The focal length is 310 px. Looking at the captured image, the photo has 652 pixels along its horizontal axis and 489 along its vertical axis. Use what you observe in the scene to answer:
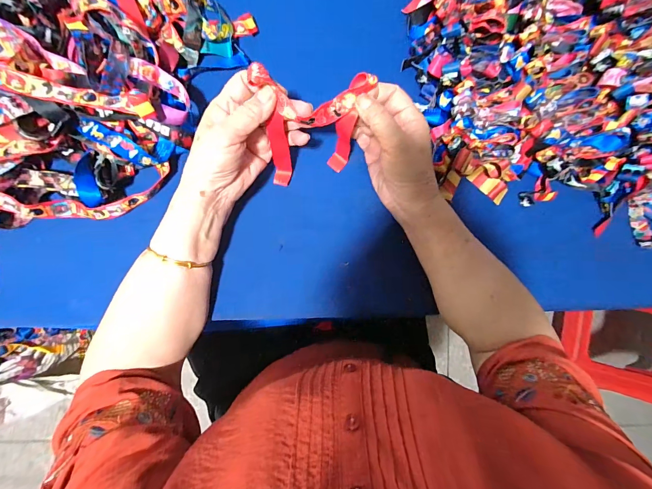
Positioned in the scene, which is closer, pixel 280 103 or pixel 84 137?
pixel 280 103

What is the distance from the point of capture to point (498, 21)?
15.53 inches

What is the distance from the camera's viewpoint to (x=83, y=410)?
28.3 cm

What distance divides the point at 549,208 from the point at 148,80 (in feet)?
1.750

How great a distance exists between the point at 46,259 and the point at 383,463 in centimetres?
42.0

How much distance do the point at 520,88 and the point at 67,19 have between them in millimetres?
534

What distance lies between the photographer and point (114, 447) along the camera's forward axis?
247mm

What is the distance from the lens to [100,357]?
0.312m

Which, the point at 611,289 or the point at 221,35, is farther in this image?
the point at 611,289

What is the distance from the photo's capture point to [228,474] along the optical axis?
0.226 metres

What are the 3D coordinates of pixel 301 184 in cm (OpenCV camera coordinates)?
(-3.2, -7.8, 40.0)

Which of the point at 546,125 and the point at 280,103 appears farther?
the point at 546,125

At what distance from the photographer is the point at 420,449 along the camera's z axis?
237mm

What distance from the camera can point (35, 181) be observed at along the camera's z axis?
13.38 inches

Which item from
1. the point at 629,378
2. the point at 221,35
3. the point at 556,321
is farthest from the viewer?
the point at 556,321

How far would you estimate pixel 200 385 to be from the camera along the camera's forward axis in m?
0.505

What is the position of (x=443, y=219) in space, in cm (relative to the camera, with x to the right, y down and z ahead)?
(12.4, -2.7, 32.8)

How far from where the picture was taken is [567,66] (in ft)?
1.317

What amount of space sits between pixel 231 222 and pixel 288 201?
0.076 meters

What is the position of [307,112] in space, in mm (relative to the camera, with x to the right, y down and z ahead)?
(-18, -125, 292)

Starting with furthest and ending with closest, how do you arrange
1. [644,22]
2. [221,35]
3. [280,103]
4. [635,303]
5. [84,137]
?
[635,303] > [644,22] > [221,35] > [84,137] > [280,103]

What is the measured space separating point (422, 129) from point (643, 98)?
0.319 meters

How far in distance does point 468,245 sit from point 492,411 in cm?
16.2
